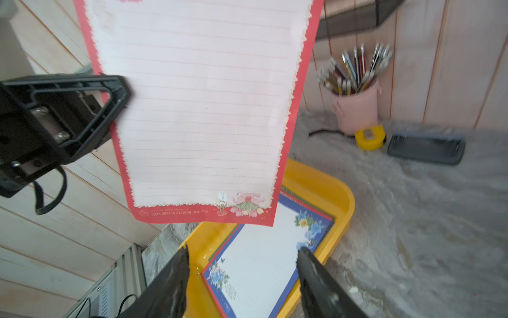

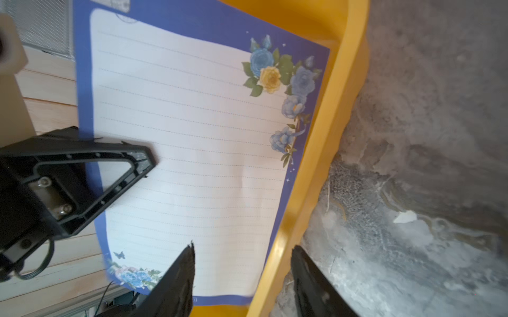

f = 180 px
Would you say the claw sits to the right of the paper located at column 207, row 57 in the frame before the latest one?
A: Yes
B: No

A

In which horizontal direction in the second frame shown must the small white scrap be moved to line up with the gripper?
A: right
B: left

B

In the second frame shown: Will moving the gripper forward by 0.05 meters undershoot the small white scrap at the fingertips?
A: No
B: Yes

A

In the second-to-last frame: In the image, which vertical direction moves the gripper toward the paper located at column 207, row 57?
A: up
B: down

A

